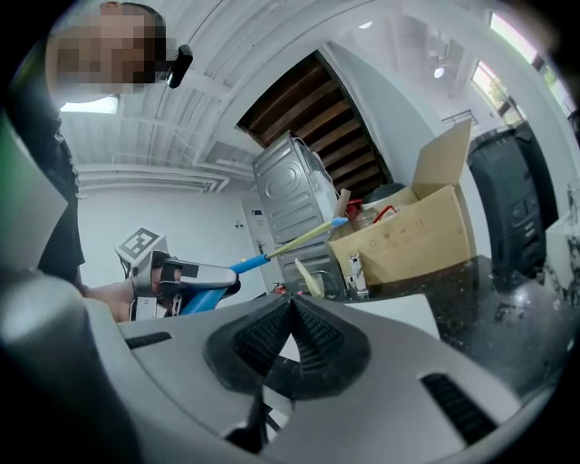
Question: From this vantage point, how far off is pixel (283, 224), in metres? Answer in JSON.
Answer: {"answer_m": 1.055}

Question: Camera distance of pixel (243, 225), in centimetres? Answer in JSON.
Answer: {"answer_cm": 268.4}

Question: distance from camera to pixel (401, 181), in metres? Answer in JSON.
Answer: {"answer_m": 1.480}

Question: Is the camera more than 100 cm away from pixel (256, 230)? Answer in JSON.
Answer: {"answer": true}

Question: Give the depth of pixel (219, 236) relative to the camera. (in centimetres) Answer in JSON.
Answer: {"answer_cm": 221.8}

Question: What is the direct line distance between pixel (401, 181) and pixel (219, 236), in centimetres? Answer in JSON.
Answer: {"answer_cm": 289.6}

